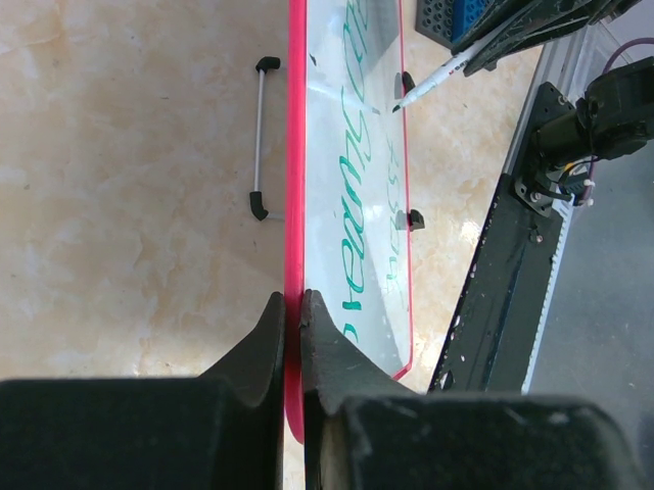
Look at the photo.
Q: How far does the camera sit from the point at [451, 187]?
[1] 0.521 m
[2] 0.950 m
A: [1]
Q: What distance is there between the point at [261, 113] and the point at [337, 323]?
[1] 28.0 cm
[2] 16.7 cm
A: [1]
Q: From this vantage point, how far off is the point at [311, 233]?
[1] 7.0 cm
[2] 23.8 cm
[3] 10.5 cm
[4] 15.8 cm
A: [4]
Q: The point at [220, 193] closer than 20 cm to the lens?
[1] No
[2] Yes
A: [1]
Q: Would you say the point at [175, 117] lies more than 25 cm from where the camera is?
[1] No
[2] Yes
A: [2]
